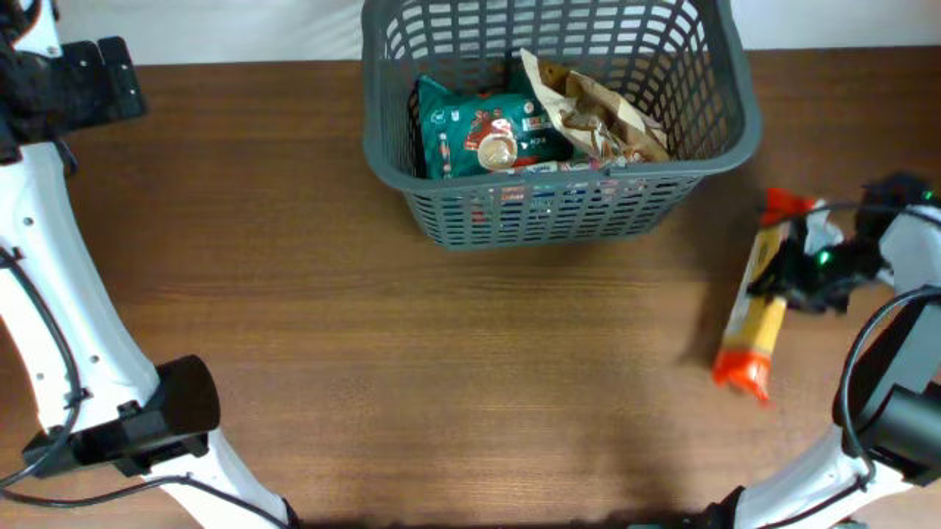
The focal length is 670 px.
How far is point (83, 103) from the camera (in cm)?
55.9
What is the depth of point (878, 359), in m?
0.51
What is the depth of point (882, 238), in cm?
66.0
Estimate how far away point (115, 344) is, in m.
0.44
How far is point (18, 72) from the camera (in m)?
0.41
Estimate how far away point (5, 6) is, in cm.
44.8
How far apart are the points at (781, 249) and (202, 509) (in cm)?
69.1
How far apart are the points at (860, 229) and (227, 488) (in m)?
0.67
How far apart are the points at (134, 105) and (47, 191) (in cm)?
20.2
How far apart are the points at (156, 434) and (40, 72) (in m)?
0.25
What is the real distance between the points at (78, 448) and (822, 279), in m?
0.75
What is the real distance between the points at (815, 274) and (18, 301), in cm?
77.1
